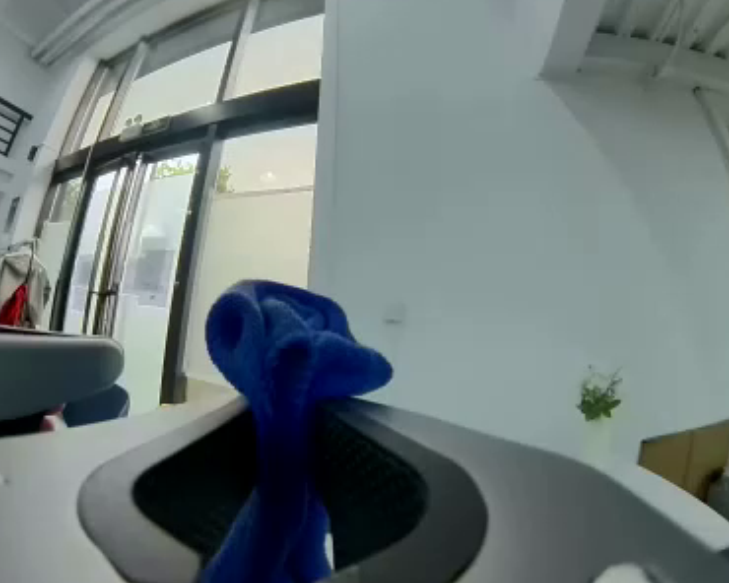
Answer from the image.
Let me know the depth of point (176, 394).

1.55 m

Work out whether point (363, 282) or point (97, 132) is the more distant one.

point (97, 132)

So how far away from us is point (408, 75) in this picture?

1.33 m

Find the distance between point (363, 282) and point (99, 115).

3.68 m

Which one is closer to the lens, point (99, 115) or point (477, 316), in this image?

point (477, 316)

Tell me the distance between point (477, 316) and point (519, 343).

0.19 m

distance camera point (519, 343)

1.13 m

